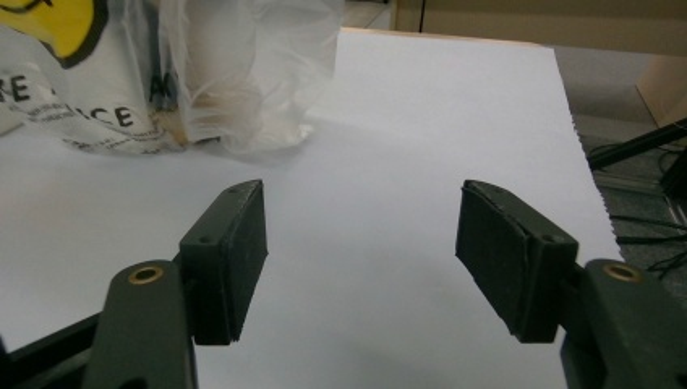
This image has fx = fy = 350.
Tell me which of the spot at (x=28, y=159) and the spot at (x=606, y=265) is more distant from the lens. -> the spot at (x=28, y=159)
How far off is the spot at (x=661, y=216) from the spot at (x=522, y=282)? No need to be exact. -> about 144 cm
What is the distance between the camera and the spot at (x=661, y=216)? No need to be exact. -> about 112 cm
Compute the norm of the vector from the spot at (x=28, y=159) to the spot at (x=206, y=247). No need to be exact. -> about 27 cm
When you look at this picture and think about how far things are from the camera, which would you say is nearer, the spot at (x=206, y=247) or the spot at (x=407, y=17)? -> the spot at (x=206, y=247)
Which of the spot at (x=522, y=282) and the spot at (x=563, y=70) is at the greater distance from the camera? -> the spot at (x=563, y=70)
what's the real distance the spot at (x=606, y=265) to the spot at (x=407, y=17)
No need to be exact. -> about 155 cm
